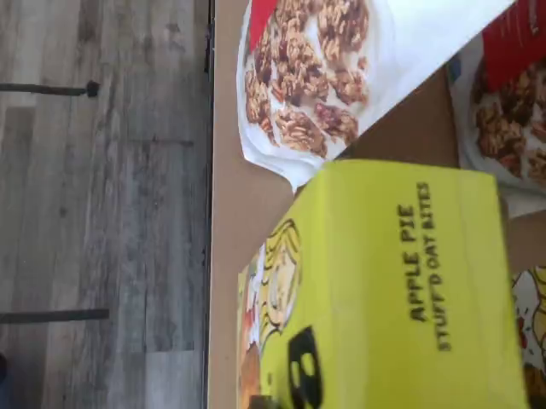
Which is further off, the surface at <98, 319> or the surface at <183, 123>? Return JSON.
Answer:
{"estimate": "surface at <183, 123>"}
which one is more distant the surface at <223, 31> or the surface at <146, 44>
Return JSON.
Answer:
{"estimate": "surface at <146, 44>"}
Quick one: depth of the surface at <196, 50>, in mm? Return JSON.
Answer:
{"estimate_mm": 1157}
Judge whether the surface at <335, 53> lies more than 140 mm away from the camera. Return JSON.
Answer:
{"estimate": true}
